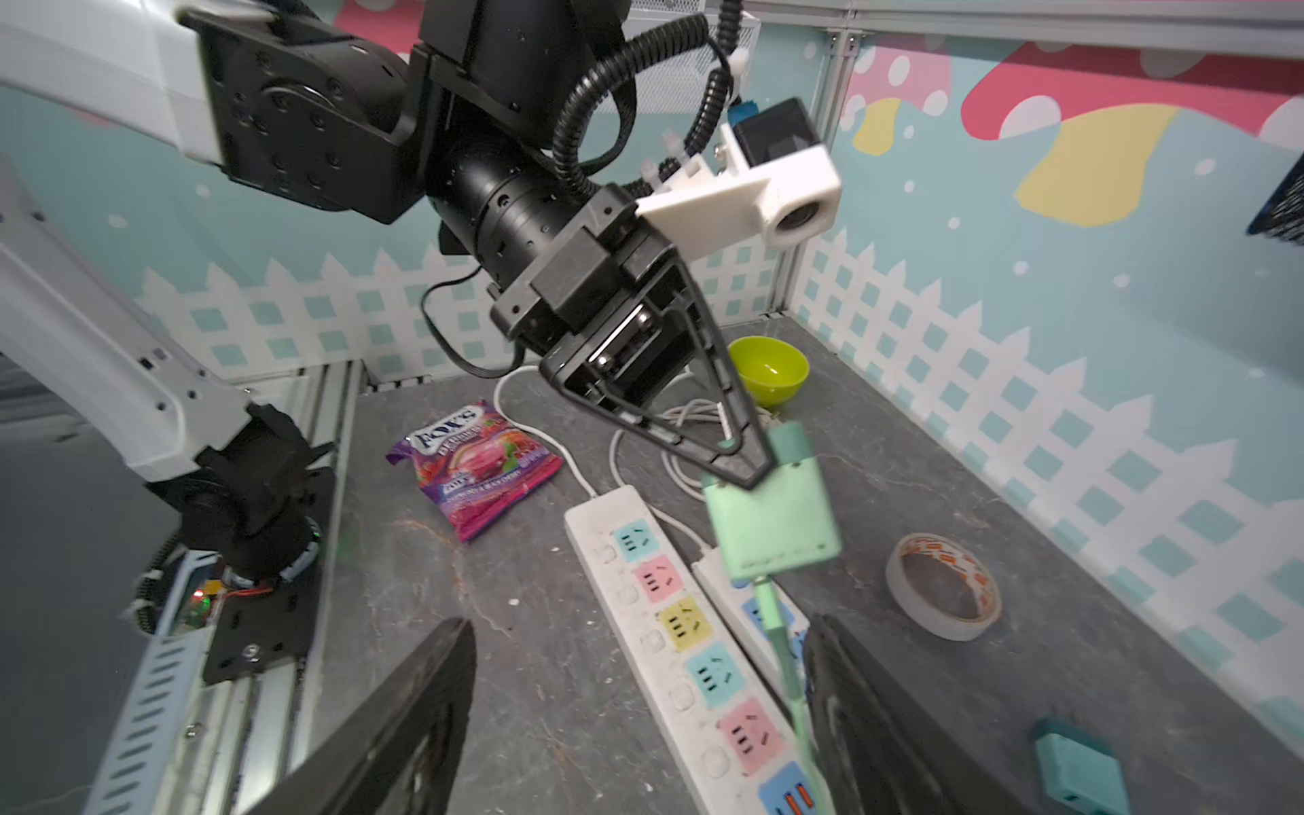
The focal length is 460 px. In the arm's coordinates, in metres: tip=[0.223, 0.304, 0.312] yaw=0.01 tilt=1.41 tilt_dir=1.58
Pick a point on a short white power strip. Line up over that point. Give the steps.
Short white power strip: pixel (727, 731)
Going straight down, the gripper lands: below the picture
Offset right in the picture ≈ 0.072 m
Offset up in the picture ≈ 0.084 m
Picture right, in the arm's axes = (cos(yaw), sin(yaw)) = (cos(0.01), sin(0.01)) = (1.000, 0.010)
Picture up, in the arm's axes = (-sin(yaw), cos(yaw)) = (-0.010, 1.000)
Move = offset right × picture right + offset up × picture up = 0.072 × (1.000, 0.010) + 0.084 × (-0.010, 1.000) = (0.071, 0.085) m
Goal = tip + move = (0.223, 0.304) + (0.071, 0.085) = (0.294, 0.389) m
Distance to move = √(0.071² + 0.085²) = 0.111 m
Already lined up (within 0.02 m)? 0.111 ≥ 0.02, so no
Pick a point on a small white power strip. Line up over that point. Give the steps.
Small white power strip: pixel (731, 598)
Going straight down, the gripper lands: below the picture
Offset right in the picture ≈ 0.089 m
Offset up in the picture ≈ 0.179 m
Picture right, in the arm's axes = (cos(yaw), sin(yaw)) = (cos(0.01), sin(0.01)) = (1.000, 0.010)
Picture up, in the arm's axes = (-sin(yaw), cos(yaw)) = (-0.010, 1.000)
Move = offset right × picture right + offset up × picture up = 0.089 × (1.000, 0.010) + 0.179 × (-0.010, 1.000) = (0.087, 0.180) m
Goal = tip + move = (0.223, 0.304) + (0.087, 0.180) = (0.310, 0.484) m
Distance to move = √(0.087² + 0.180²) = 0.200 m
Already lined up (within 0.02 m)? 0.200 ≥ 0.02, so no
